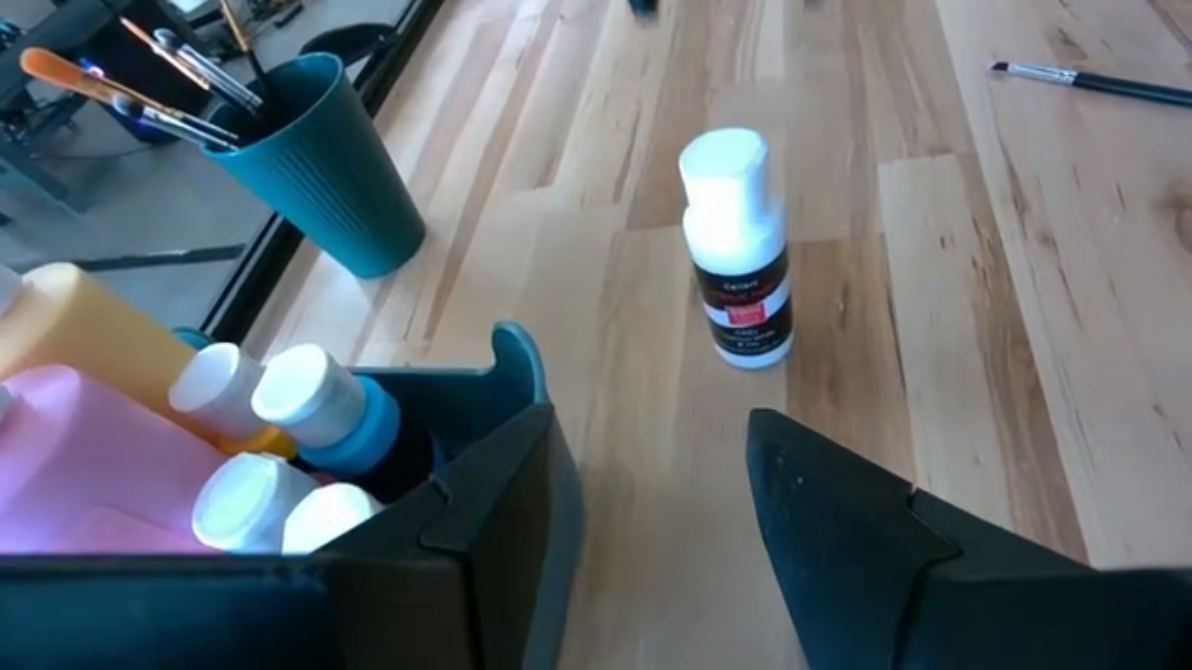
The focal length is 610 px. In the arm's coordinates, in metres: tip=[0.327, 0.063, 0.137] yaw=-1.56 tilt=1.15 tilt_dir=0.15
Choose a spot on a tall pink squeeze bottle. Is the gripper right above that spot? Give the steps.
Tall pink squeeze bottle: at (105, 471)
Spot straight below the gripper: (747, 654)
Gap right in the picture ≈ -0.139 m
Gap up in the picture ≈ 0.017 m
Picture right, in the arm's axes = (cos(yaw), sin(yaw)) = (cos(-1.56), sin(-1.56)) = (0.011, -1.000)
Picture up, in the arm's axes = (-sin(yaw), cos(yaw)) = (1.000, 0.011)
Move = gap right · picture right + gap up · picture up = -0.139 · (0.011, -1.000) + 0.017 · (1.000, 0.011) = (0.015, 0.139) m
Goal = tip + move = (0.327, 0.063) + (0.015, 0.139) = (0.342, 0.202) m
Distance to move = √(0.015² + 0.139²) = 0.140 m
Lined up (within 0.02 m)? 0.140 ≥ 0.02, so no
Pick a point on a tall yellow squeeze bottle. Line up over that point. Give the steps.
Tall yellow squeeze bottle: at (71, 326)
Spot straight below the gripper: (747, 654)
Gap right in the picture ≈ -0.170 m
Gap up in the picture ≈ 0.065 m
Picture right, in the arm's axes = (cos(yaw), sin(yaw)) = (cos(-1.56), sin(-1.56)) = (0.011, -1.000)
Picture up, in the arm's axes = (-sin(yaw), cos(yaw)) = (1.000, 0.011)
Move = gap right · picture right + gap up · picture up = -0.170 · (0.011, -1.000) + 0.065 · (1.000, 0.011) = (0.063, 0.171) m
Goal = tip + move = (0.327, 0.063) + (0.063, 0.171) = (0.390, 0.234) m
Distance to move = √(0.063² + 0.171²) = 0.182 m
Lined up before the move (within 0.02 m)? 0.182 ≥ 0.02, so no
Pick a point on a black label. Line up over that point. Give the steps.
Black label: at (742, 289)
Spot straight below the gripper: (747, 654)
Gap right in the picture ≈ 0.023 m
Gap up in the picture ≈ 0.097 m
Picture right, in the arm's axes = (cos(yaw), sin(yaw)) = (cos(-1.56), sin(-1.56)) = (0.011, -1.000)
Picture up, in the arm's axes = (-sin(yaw), cos(yaw)) = (1.000, 0.011)
Move = gap right · picture right + gap up · picture up = 0.023 · (0.011, -1.000) + 0.097 · (1.000, 0.011) = (0.097, -0.022) m
Goal = tip + move = (0.327, 0.063) + (0.097, -0.022) = (0.424, 0.041) m
Distance to move = √(0.097² + (-0.022)²) = 0.099 m
Lined up before the move (within 0.02 m)? 0.099 ≥ 0.02, so no
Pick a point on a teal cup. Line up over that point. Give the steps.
Teal cup: at (317, 168)
Spot straight below the gripper: (747, 654)
Gap right in the picture ≈ -0.162 m
Gap up in the picture ≈ 0.205 m
Picture right, in the arm's axes = (cos(yaw), sin(yaw)) = (cos(-1.56), sin(-1.56)) = (0.011, -1.000)
Picture up, in the arm's axes = (-sin(yaw), cos(yaw)) = (1.000, 0.011)
Move = gap right · picture right + gap up · picture up = -0.162 · (0.011, -1.000) + 0.205 · (1.000, 0.011) = (0.203, 0.164) m
Goal = tip + move = (0.327, 0.063) + (0.203, 0.164) = (0.530, 0.227) m
Distance to move = √(0.203² + 0.164²) = 0.261 m
Lined up before the move (within 0.02 m)? 0.261 ≥ 0.02, so no
